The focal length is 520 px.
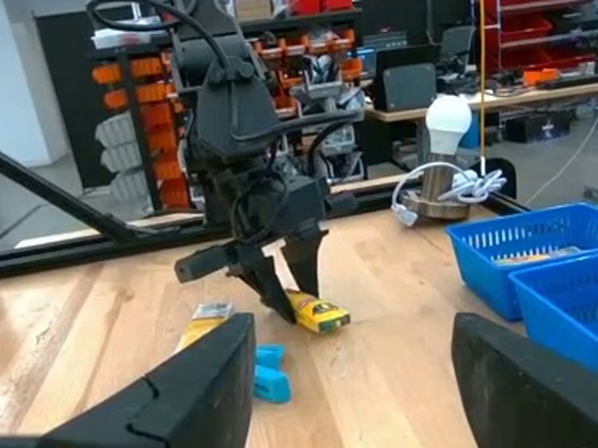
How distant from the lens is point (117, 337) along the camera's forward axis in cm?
50.7

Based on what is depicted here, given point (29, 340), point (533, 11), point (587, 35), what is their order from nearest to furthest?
1. point (29, 340)
2. point (587, 35)
3. point (533, 11)

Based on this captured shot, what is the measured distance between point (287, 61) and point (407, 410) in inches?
83.51

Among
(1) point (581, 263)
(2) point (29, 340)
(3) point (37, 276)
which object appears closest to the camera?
(1) point (581, 263)

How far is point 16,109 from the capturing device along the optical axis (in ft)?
13.934

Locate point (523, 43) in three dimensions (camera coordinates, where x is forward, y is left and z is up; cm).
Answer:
(300.7, -130.0, 104.0)

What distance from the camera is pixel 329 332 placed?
0.460 meters

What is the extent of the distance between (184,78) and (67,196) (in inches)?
14.09

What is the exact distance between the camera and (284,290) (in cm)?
50.9

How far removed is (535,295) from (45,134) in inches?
183.90

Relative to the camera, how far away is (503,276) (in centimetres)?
40.6

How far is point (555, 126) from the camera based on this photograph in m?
3.893

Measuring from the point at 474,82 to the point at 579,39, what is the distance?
41.27 inches

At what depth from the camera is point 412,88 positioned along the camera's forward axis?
2.316 m

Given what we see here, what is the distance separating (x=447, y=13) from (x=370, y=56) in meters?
1.795

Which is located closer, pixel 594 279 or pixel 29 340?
pixel 594 279

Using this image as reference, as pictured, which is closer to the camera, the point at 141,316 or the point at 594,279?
the point at 594,279

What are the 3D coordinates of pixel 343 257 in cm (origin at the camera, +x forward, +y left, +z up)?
(62.0, -5.3, -4.1)

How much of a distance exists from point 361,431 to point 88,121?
3.529 m

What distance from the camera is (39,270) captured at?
0.718m

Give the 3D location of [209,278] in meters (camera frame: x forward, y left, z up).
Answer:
(0.614, 0.106, -0.065)

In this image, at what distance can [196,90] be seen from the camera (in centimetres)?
44.0

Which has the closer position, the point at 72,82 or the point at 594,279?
the point at 594,279
